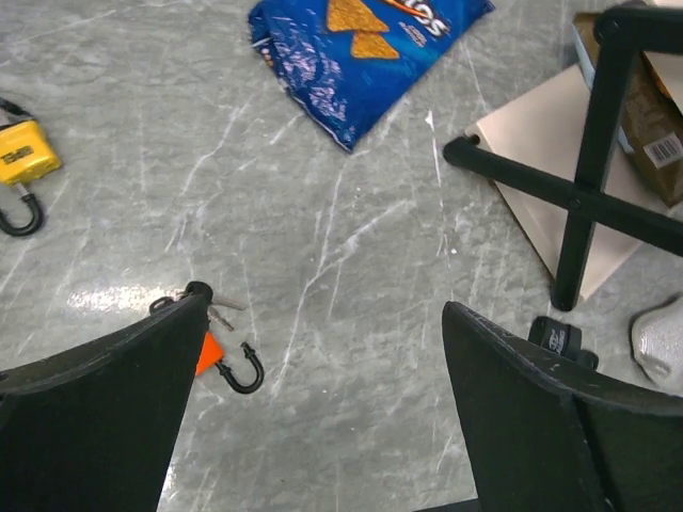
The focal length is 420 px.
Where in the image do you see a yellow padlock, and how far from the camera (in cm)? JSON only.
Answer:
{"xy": [24, 154], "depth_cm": 33.1}

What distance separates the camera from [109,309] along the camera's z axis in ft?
1.149

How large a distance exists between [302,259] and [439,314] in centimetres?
15.8

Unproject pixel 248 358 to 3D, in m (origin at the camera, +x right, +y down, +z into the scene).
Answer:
(-0.083, 0.090, 0.376)

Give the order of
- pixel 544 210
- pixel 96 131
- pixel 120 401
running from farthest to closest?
pixel 544 210
pixel 96 131
pixel 120 401

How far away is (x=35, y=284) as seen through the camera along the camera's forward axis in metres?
0.337

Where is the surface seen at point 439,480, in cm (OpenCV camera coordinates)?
(9.7, 21.9, 40.8)

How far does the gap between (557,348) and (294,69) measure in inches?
16.04

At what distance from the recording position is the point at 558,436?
0.071 meters

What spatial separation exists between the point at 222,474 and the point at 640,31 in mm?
459

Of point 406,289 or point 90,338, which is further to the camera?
point 406,289

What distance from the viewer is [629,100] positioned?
542 mm

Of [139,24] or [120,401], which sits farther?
[139,24]

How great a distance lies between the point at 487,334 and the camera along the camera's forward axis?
0.356 ft

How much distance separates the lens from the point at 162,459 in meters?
0.114

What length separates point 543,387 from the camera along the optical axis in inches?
3.02

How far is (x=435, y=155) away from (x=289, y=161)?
17.6 centimetres

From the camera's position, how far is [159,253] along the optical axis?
372 millimetres

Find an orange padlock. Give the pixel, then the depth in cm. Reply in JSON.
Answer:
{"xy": [210, 352], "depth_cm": 35.2}
